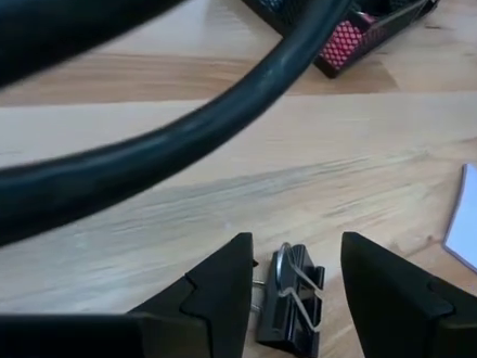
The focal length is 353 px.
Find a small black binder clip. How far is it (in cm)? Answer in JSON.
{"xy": [288, 300], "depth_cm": 10.9}
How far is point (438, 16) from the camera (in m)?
0.35
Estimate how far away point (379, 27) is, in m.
0.21
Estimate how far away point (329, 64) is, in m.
0.21
